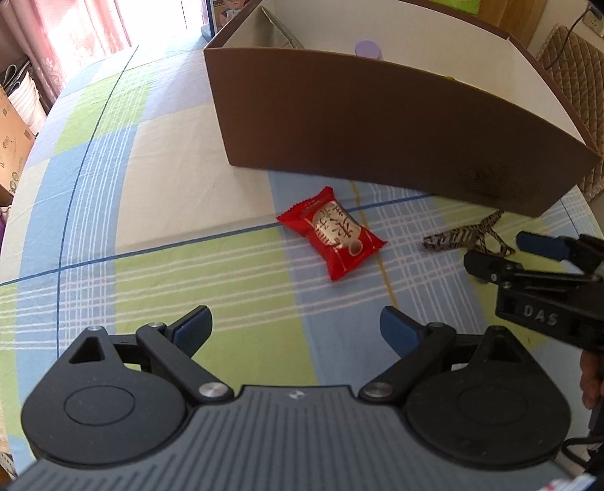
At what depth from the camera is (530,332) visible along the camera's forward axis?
0.181 meters

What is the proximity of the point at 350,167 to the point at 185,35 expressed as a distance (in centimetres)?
43.9

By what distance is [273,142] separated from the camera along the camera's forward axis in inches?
8.42

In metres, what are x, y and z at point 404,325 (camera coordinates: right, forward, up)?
(0.045, 0.107, -0.035)

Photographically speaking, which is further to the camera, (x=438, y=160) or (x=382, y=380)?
(x=438, y=160)

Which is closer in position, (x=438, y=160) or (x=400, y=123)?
(x=400, y=123)

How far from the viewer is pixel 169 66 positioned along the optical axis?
33.8 cm

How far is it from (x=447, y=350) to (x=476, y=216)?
208mm

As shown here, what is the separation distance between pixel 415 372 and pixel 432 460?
0.032 metres

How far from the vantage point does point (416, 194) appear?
242 millimetres

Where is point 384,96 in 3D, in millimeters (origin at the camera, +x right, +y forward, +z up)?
(57, 157, 92)

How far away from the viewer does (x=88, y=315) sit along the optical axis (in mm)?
186

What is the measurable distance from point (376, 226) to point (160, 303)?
18.4 centimetres

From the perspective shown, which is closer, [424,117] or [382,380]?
[382,380]

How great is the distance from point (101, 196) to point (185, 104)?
0.485 feet

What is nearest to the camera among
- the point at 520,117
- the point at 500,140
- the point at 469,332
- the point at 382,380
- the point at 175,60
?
the point at 382,380

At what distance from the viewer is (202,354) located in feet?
0.594

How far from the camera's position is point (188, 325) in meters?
0.111

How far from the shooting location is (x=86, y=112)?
0.299m

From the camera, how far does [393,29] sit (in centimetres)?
28.9

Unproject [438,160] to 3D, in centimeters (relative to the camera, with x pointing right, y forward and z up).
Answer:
(11.4, 20.0, 6.5)

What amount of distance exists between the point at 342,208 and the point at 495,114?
0.449ft

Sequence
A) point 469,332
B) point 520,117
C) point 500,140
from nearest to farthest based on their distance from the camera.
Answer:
1. point 520,117
2. point 500,140
3. point 469,332
